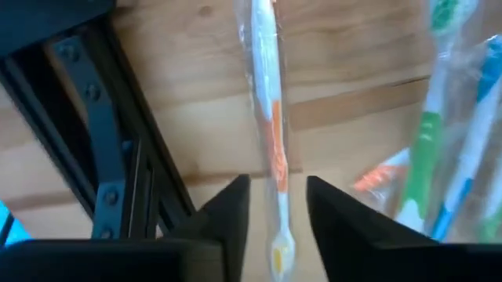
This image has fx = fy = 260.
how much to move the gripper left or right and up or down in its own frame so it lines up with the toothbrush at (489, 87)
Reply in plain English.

To center the toothbrush at (489, 87) on the tool axis, the gripper moves 9.7 centimetres right and 4.0 centimetres up.

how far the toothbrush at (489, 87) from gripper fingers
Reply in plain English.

Straight-line range from the fingertips to the toothbrush at (489, 87): 10.7 centimetres.

